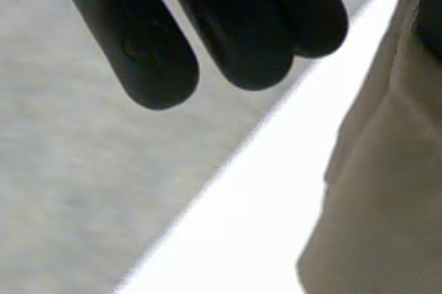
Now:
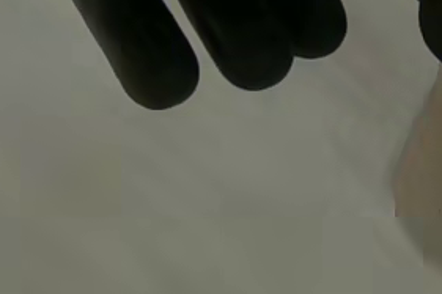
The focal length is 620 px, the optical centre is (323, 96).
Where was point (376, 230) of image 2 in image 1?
[103, 89]
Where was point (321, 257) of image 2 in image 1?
[45, 114]
